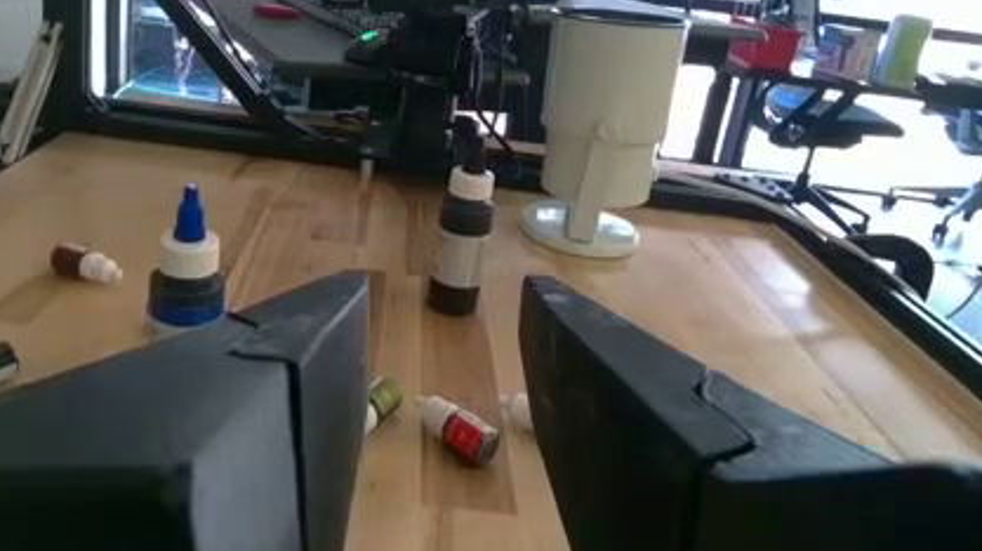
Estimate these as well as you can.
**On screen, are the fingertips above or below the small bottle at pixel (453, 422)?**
above

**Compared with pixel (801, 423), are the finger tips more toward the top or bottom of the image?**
top

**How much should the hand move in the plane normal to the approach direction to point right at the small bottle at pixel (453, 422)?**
right by 24 millimetres and down by 190 millimetres

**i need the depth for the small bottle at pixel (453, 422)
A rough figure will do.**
375 millimetres

